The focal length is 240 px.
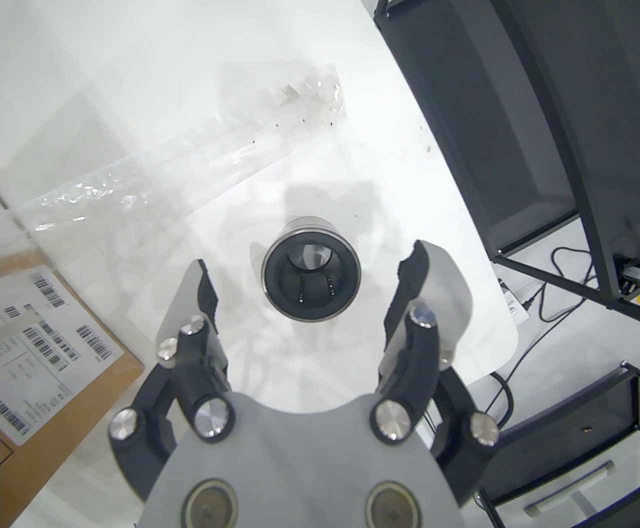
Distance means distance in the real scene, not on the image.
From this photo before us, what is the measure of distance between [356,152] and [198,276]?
135 millimetres

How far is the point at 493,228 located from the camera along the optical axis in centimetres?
72.7

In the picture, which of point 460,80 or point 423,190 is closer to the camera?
point 423,190

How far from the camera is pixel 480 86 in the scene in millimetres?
631

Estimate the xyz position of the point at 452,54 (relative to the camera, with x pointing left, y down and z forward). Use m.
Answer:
(-0.407, -0.578, 0.618)

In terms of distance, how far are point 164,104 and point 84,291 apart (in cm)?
17.2

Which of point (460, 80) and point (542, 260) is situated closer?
point (460, 80)

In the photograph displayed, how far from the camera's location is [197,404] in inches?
2.47

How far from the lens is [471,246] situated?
185 mm

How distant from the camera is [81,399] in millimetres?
154

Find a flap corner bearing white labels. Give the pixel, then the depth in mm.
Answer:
(51,339), 159 mm

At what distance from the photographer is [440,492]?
0.047 metres

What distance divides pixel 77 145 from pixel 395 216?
0.819 ft

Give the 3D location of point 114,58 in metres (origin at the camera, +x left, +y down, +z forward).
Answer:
(0.140, -0.143, 0.155)

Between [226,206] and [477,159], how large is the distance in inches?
31.57

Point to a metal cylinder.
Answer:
(310, 270)

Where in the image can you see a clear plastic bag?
(199, 149)

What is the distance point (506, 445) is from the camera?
902mm

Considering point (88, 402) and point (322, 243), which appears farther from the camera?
point (88, 402)

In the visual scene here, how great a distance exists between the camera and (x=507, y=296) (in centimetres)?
75.0
